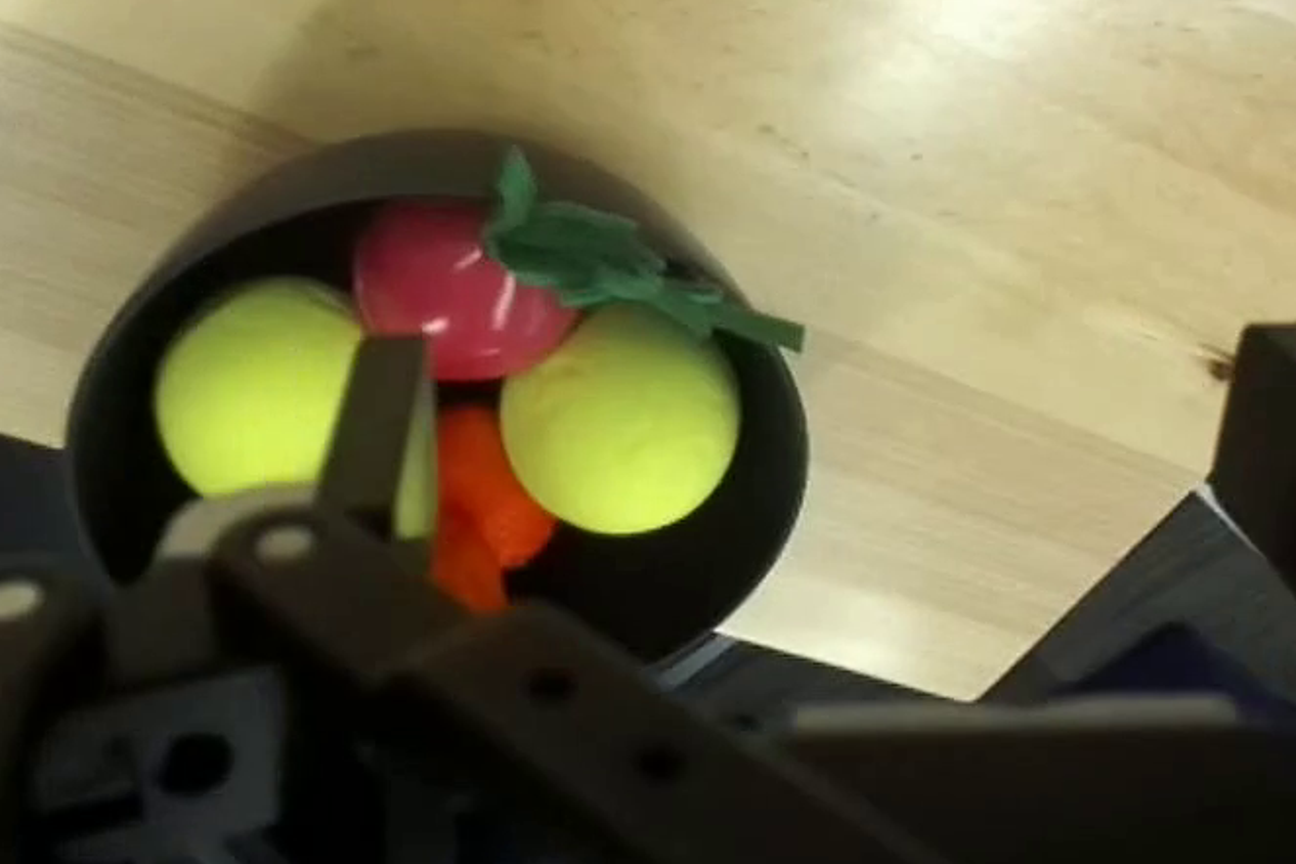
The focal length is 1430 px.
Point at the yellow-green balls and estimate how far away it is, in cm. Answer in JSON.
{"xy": [620, 429], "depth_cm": 36.3}
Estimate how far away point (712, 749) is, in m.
0.083
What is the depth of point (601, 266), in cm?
32.9
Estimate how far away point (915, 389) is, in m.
0.405
